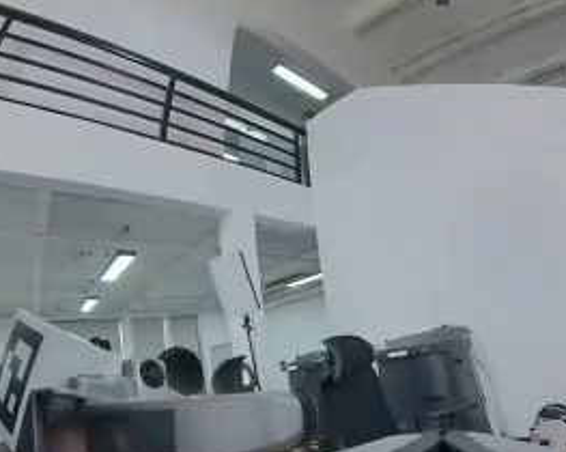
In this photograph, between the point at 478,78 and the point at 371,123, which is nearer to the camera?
the point at 371,123

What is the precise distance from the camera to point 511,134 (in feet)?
7.149

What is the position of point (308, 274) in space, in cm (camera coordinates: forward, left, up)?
(633.3, -46.0, -90.7)

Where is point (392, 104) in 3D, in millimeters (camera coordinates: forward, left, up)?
(3287, -1050, 1310)

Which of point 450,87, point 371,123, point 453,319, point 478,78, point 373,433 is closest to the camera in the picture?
point 373,433

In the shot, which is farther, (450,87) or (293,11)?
(293,11)

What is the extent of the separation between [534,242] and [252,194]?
8.468 feet

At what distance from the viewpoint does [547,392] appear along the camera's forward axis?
1483 mm

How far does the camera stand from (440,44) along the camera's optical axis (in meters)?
6.086

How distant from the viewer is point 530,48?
556.9 cm

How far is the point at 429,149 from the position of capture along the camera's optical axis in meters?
2.770

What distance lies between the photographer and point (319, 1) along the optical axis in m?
5.719

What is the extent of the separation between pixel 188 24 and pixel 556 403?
204.96 inches

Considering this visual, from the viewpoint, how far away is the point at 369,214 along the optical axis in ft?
10.324

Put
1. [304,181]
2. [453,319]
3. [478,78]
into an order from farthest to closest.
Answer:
[478,78]
[304,181]
[453,319]

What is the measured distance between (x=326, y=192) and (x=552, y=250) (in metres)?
2.450

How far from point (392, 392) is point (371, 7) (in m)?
6.578

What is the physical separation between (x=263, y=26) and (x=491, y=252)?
444.6 cm

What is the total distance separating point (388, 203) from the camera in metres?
2.987

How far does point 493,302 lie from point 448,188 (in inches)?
41.86

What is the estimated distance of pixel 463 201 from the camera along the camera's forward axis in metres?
2.374

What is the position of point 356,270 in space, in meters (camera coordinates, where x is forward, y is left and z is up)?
(3.114, -0.679, -0.418)
